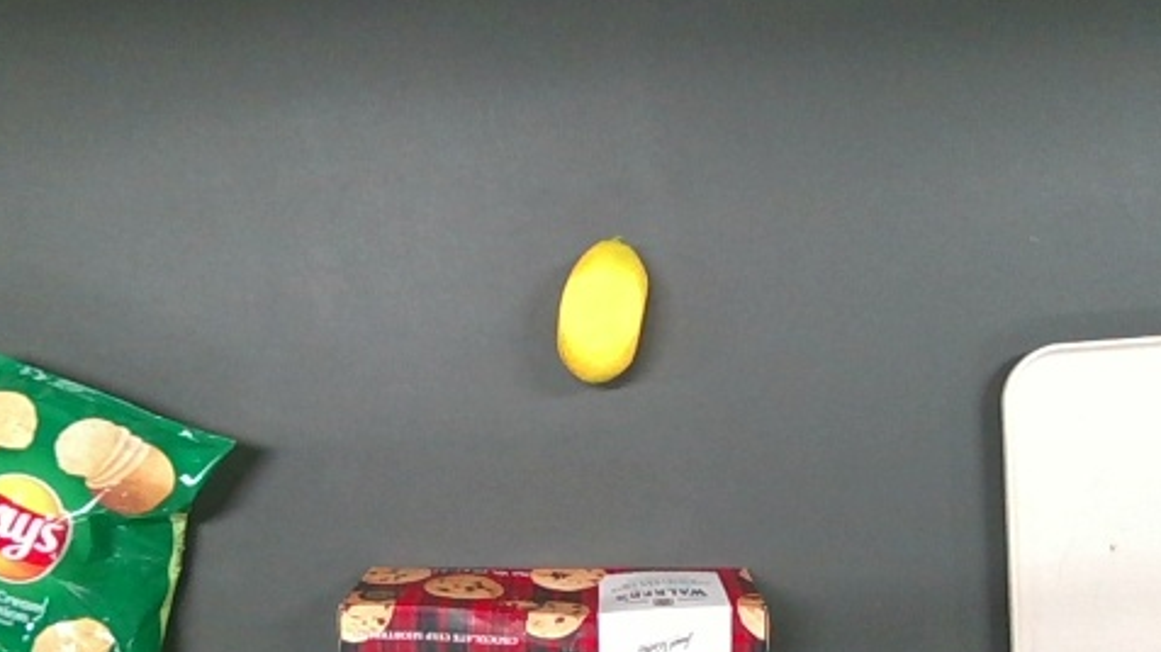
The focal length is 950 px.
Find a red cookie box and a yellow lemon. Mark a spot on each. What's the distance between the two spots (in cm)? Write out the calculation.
Red cookie box: pixel (553, 624), depth ≈ 50.8 cm
Yellow lemon: pixel (602, 312), depth ≈ 53.4 cm
Offset in the image plane ≈ 17.4 cm
Depth offset = 53.4 - 50.8 = 2.6 cm
Distance = √(offset in the image plane² + depth offset²) = √(17.4² + 2.6²) = 17.6 cm
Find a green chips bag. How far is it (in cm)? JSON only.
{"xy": [64, 536], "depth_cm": 54.3}
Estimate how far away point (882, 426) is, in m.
0.580
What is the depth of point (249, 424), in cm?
59.1
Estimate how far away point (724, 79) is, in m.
0.566
